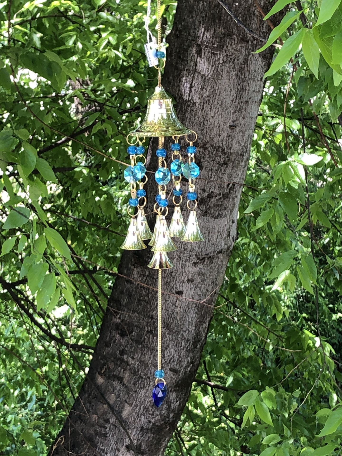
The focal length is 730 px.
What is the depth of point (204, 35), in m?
1.004
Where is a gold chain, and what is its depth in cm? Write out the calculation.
Pixel: (159, 319)
Edges: (159, 269), (159, 369)
Span in pixels = 369 - 269 = 100 px
True span ~ 13.9 cm
Distance from the camera = focal length * true span / span in pixels = 730 * 13.9 / 100 = 101.5 cm
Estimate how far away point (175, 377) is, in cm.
108.2
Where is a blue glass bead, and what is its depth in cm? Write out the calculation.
Pixel: (159, 393)
Edges: (156, 406), (162, 382)
Span in pixels = sqrt((162 - 156)**2 + (406 - 382)**2) = 25 px
True span ~ 3.6 cm
Distance from the camera = focal length * true span / span in pixels = 730 * 3.6 / 25 = 105.1 cm
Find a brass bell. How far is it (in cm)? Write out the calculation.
Pixel: (160, 117)
Edges: (156, 87), (164, 136)
Span in pixels = sqrt((164 - 156)**2 + (136 - 87)**2) = 50 px
True span ~ 6.3 cm
Distance from the camera = focal length * true span / span in pixels = 730 * 6.3 / 50 = 92.0 cm
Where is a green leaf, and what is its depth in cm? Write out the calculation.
Pixel: (311, 51)
Edges: (306, 28), (316, 78)
Span in pixels = sqrt((316 - 306)**2 + (78 - 28)**2) = 51 px
True span ~ 4.7 cm
Distance from the camera = focal length * true span / span in pixels = 730 * 4.7 / 51 = 67.3 cm
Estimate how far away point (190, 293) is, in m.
1.063
